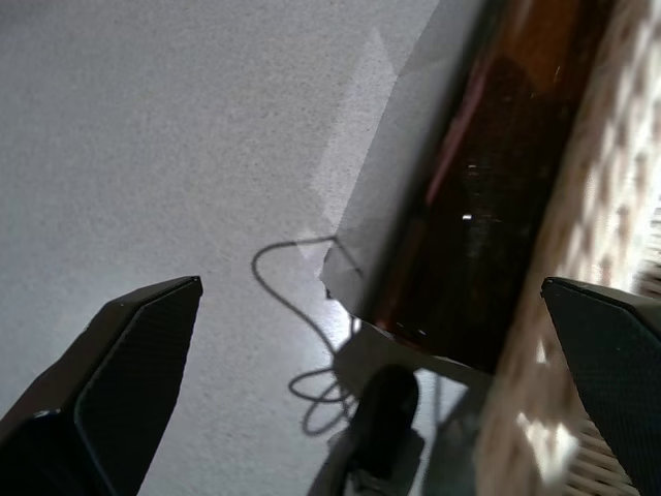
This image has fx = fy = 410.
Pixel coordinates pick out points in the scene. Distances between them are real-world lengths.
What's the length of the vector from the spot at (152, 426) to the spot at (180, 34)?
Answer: They're about 53.2 centimeters apart.
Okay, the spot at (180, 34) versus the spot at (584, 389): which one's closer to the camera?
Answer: The spot at (584, 389) is closer.
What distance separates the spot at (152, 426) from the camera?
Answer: That's 8.3 centimeters.
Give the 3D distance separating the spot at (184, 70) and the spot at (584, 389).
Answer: About 52.8 centimeters apart.
